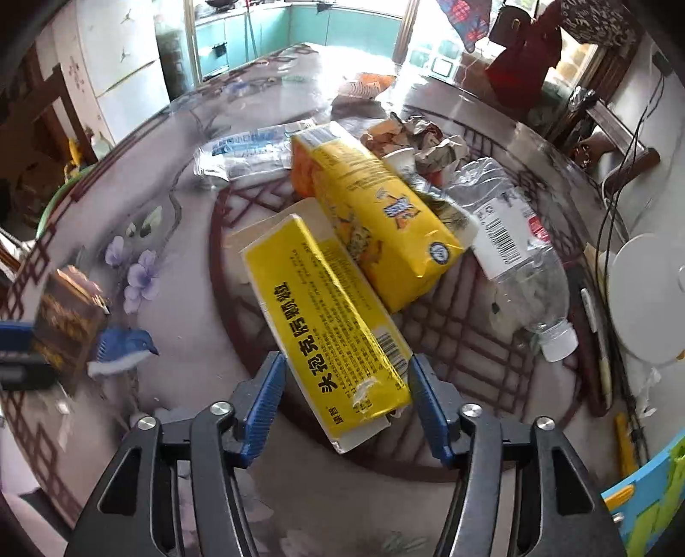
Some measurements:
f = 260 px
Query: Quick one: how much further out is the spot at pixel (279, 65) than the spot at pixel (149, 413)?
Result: 8.8 in
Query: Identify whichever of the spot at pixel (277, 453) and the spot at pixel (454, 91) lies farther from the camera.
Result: the spot at pixel (454, 91)
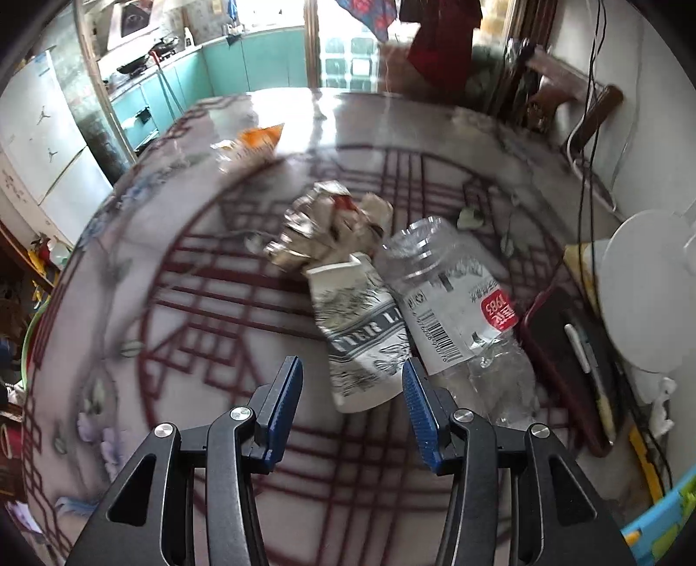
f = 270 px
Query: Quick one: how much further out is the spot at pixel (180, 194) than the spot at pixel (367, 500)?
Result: 5.1 in
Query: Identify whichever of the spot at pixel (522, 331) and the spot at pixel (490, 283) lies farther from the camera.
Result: the spot at pixel (522, 331)
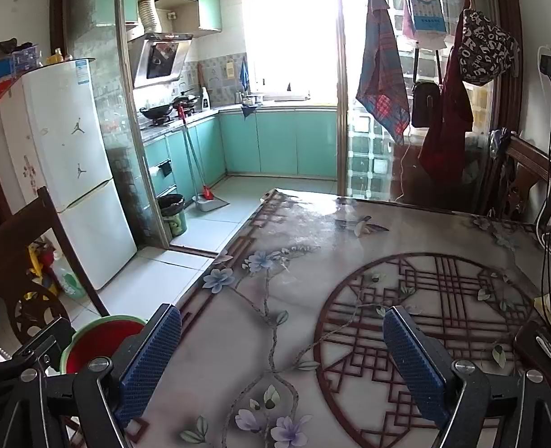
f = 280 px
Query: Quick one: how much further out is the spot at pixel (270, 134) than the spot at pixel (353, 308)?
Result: 90.6 in
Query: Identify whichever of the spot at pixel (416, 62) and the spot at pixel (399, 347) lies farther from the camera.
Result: the spot at pixel (416, 62)
